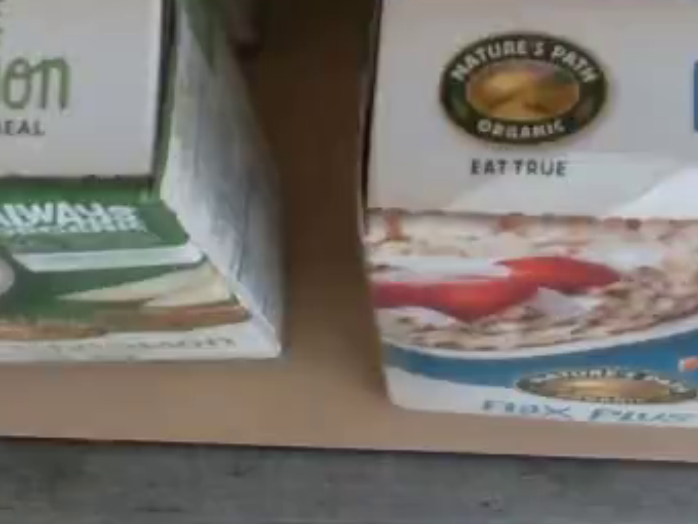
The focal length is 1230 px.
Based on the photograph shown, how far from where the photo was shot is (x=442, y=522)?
18.97 inches

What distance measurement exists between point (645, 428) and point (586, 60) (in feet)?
0.681

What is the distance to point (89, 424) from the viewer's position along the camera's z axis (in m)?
0.422

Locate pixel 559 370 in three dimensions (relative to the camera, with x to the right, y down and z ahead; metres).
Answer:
(0.054, 0.028, 0.315)

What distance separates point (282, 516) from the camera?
1.598ft

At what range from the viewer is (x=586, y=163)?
214 millimetres

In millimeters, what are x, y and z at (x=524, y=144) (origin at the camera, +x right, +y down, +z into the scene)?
(31, -20, 216)

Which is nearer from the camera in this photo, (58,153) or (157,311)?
(58,153)

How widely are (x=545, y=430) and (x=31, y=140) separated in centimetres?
22.7

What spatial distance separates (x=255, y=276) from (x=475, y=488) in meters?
0.182

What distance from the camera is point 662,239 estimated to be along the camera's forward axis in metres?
0.224

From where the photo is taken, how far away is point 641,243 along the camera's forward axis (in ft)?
0.737

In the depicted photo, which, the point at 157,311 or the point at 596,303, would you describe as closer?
the point at 596,303

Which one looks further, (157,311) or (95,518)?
(95,518)

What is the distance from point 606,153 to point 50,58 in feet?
0.333

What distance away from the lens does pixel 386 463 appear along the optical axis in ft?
1.601

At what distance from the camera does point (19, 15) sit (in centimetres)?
23.2
